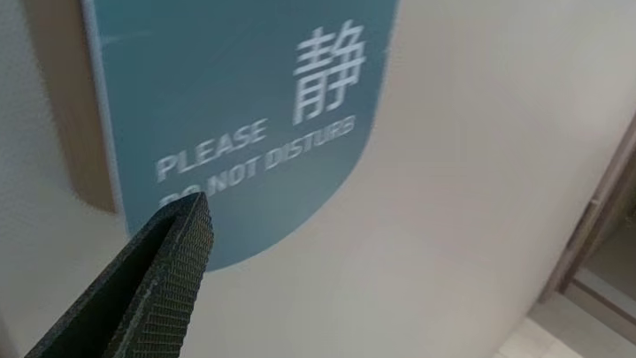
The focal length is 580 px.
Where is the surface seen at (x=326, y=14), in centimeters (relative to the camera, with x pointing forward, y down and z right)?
(16.0, -4.4, 0.2)

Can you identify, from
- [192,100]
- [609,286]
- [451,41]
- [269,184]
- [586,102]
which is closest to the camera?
[192,100]

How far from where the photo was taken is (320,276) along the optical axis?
36.1cm

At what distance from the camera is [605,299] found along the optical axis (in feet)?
3.830

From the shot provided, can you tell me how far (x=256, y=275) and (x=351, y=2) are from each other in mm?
177

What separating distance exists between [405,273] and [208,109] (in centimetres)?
35.5

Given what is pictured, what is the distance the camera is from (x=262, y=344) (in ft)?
1.139

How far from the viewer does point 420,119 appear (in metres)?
0.354

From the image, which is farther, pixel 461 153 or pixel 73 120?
pixel 461 153

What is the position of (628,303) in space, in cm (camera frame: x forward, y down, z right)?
(115.7, 26.5, 66.2)

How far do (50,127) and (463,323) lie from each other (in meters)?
0.657

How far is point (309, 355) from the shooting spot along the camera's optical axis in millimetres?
409

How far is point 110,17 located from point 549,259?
1.050 m

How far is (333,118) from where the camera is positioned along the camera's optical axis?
184 millimetres

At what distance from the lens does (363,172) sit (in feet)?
1.092

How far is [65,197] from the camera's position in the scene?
0.193m

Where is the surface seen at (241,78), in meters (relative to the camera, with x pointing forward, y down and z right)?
(0.148, -0.024, -0.019)

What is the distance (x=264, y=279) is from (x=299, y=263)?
0.084ft

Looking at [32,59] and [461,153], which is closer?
[32,59]

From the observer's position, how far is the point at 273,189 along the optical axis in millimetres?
179

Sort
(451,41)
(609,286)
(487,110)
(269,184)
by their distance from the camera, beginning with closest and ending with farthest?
(269,184), (451,41), (487,110), (609,286)

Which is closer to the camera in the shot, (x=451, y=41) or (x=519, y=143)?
(x=451, y=41)
